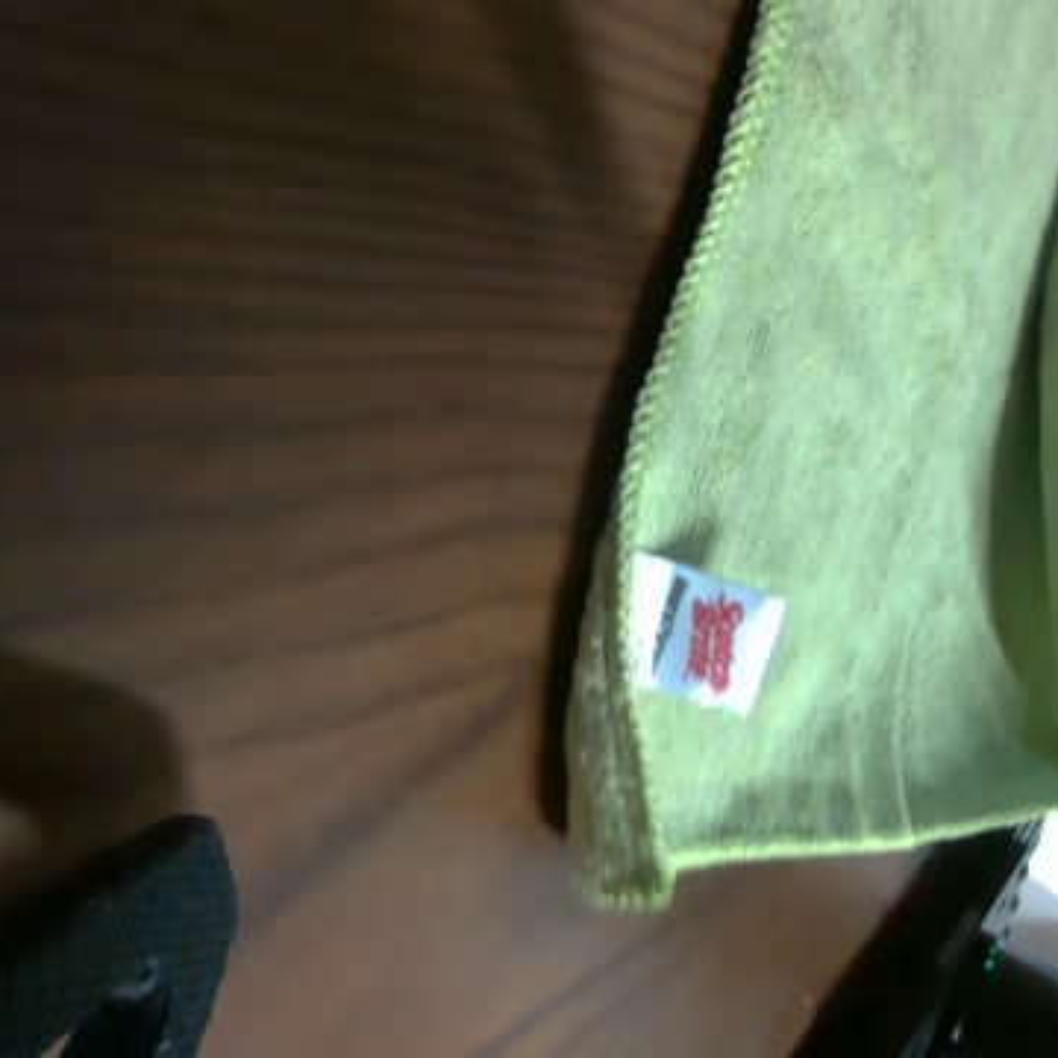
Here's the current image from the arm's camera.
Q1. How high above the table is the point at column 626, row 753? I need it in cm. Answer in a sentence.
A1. Measured up from the table, the point at column 626, row 753 is at 1.6 centimetres.

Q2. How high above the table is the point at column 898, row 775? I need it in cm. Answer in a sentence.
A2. Measured up from the table, the point at column 898, row 775 is at 1.6 centimetres.

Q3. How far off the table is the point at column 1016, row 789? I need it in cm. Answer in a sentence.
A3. Measured up from the table, the point at column 1016, row 789 is at 4.1 centimetres.

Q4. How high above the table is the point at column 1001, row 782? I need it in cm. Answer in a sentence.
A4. Relative to the table, the height of the point at column 1001, row 782 is 3.7 centimetres.

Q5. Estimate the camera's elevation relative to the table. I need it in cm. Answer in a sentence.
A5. The lens's height over the table is 9.1 centimetres.

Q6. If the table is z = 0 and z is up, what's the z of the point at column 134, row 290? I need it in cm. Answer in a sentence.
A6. The point at column 134, row 290 is 0.0 centimetres above the table.

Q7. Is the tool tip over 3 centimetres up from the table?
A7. yes

